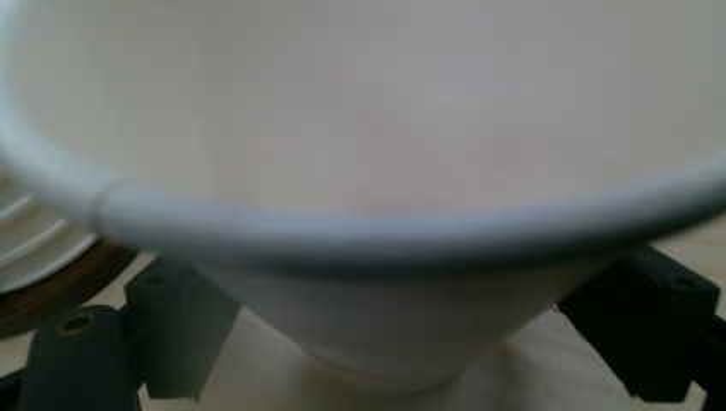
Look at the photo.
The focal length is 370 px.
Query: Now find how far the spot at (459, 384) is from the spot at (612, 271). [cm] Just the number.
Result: 5.9
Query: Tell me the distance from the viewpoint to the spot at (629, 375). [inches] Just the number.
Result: 2.8
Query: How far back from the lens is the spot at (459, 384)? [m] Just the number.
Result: 0.111
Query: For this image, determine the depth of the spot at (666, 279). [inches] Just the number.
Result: 2.5
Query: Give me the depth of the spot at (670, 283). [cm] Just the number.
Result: 6.3
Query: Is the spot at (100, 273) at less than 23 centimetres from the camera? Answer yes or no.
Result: yes
